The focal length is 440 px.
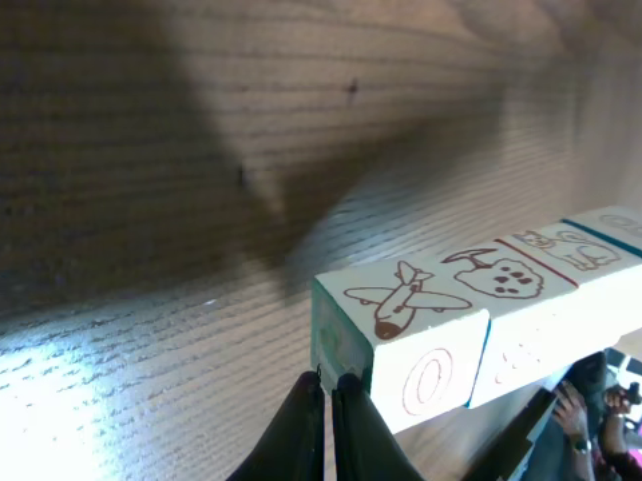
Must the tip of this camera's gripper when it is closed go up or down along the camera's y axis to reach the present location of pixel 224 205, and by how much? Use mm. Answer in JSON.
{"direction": "up", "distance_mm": 42}

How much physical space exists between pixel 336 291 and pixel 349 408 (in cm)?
3.1

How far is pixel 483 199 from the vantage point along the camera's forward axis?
19.8 cm

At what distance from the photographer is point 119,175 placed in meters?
0.079

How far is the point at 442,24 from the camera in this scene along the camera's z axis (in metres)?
0.129

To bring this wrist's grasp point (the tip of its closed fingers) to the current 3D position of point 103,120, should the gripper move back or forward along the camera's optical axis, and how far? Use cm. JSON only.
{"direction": "back", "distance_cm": 2.1}

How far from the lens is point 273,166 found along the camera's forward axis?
104 millimetres

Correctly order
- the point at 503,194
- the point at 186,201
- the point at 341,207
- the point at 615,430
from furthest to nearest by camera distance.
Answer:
the point at 615,430 → the point at 503,194 → the point at 341,207 → the point at 186,201

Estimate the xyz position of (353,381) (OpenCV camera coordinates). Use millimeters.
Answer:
(6, 28, 85)

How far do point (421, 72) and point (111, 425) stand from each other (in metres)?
0.125

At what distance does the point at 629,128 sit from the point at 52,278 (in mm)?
432

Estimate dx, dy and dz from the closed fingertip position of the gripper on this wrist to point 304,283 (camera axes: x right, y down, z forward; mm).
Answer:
(-6, -21, 33)

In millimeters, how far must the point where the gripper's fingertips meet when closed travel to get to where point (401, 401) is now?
17

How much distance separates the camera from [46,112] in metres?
0.068

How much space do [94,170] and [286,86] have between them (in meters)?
0.045

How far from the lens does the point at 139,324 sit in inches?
3.68

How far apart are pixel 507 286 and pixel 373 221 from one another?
0.156 feet

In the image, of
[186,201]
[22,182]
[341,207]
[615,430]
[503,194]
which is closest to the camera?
[22,182]

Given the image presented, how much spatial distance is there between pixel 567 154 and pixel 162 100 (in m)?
0.259

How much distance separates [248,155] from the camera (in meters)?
0.097

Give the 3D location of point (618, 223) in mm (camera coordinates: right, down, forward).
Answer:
(100, -6, 142)

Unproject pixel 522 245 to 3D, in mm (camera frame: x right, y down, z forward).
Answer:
(61, 1, 129)

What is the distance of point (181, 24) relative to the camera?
77 mm

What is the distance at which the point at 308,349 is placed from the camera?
142 millimetres

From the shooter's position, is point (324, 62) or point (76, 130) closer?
point (76, 130)

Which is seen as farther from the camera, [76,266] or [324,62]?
[324,62]
